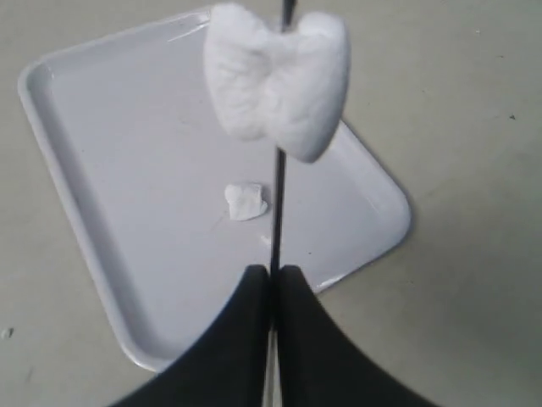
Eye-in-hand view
Relative to the camera, the tray at (128, 170) sits at a depth of 27.9 cm.
The segment joining point (342, 199) and the tray at (128, 170) has a length of 14.5 cm.
Of the two, point (534, 106) and point (90, 227), the one nearest the camera is point (90, 227).
The Euclidean distance from point (90, 227) to point (125, 39) measures 16.2 cm.
Between point (342, 199) and point (125, 39), the object deeper in the scene is point (125, 39).
The camera is separated from point (33, 59) by 32.3 cm.
Point (423, 173) has a depth from the camera of 29.9 cm.
